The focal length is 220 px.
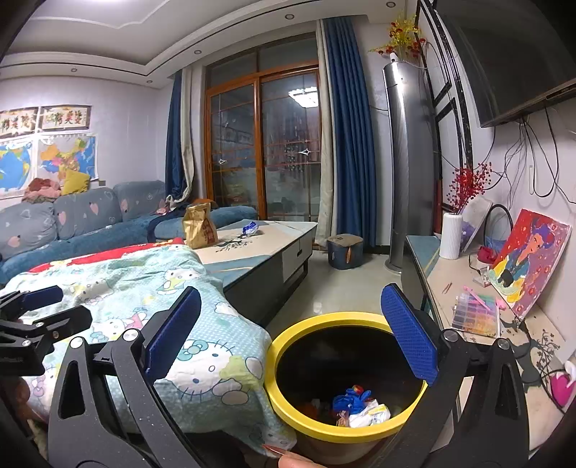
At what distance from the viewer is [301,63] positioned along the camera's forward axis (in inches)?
80.95

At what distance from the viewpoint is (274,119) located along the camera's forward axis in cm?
245.6

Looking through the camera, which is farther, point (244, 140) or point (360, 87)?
point (244, 140)

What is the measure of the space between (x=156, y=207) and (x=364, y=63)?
319.3 centimetres

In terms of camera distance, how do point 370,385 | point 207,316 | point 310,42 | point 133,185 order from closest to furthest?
point 207,316 < point 370,385 < point 310,42 < point 133,185

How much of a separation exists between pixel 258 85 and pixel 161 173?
2036 millimetres

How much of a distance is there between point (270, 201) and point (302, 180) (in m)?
0.488

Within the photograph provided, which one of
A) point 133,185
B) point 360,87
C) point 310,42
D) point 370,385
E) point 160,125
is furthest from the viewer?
point 160,125

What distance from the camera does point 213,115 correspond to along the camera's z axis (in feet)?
8.824

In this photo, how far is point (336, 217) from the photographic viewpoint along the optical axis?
2.075 metres

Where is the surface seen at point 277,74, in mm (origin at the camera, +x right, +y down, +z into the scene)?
(-133, -1891, 2240)

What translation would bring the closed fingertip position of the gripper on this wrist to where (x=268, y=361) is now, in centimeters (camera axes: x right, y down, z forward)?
(-3.0, 16.0, 15.9)

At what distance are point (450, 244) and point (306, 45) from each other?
8.747ft

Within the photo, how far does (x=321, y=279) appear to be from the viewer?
5.482 feet

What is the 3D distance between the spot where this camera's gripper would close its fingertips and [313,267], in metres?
1.819

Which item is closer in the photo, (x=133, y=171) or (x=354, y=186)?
(x=354, y=186)

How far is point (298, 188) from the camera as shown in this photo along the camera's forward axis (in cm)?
256.2

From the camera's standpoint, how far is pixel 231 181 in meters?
2.842

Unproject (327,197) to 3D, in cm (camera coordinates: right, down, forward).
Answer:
(37.1, -30.5, 207.1)

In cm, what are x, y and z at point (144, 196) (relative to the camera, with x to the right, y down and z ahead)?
(-201.6, -46.5, 264.2)

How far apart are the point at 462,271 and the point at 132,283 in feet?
3.437

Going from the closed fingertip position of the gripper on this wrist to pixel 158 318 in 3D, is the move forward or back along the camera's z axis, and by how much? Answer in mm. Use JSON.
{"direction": "back", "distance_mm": 50}

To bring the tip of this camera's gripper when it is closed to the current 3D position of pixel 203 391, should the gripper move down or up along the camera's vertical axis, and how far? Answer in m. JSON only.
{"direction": "down", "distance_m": 0.146}

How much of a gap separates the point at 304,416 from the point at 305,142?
253.2cm

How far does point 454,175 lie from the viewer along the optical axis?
3.982 ft

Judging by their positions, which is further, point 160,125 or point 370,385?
point 160,125

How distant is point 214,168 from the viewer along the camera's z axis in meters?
2.881
